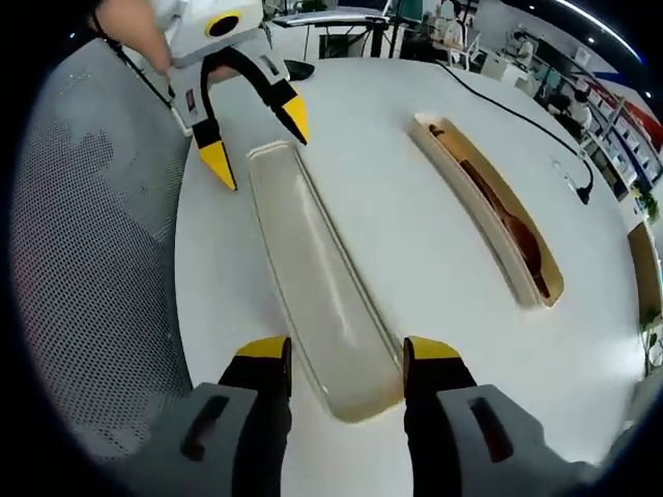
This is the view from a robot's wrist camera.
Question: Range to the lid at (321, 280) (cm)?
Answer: The distance between the lens and the lid at (321, 280) is 14 cm.

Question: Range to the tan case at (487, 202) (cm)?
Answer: The distance between the lens and the tan case at (487, 202) is 15 cm.

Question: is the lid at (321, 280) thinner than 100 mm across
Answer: Yes

